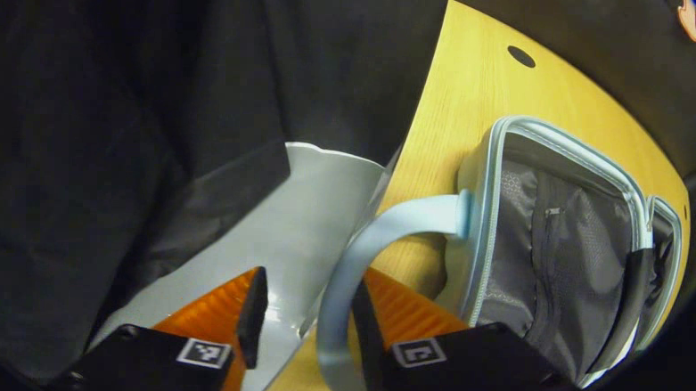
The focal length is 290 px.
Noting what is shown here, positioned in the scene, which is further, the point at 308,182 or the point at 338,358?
the point at 308,182

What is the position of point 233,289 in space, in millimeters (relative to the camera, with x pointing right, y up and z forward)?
(-48, -49, 112)

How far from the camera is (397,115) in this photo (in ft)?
2.419

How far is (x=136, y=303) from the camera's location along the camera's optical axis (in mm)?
602

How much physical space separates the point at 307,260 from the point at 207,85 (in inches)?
22.32

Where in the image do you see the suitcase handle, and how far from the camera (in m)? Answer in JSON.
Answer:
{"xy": [364, 248], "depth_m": 0.137}

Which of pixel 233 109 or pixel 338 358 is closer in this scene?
pixel 338 358

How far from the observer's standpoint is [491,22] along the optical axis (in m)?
0.385

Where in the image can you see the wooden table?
(498, 87)

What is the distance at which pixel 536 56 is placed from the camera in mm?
375

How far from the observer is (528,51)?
0.375m

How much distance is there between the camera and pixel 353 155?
92.5cm

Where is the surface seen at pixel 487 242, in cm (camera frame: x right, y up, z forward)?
(7.0, -2.9, 13.0)

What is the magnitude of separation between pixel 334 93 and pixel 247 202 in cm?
42.0

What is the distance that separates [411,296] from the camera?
4.49 inches

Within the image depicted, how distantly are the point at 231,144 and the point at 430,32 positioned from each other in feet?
1.876

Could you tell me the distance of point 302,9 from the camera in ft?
1.490

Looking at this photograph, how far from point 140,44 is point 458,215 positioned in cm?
52.5

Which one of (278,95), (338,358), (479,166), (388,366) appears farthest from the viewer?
(278,95)
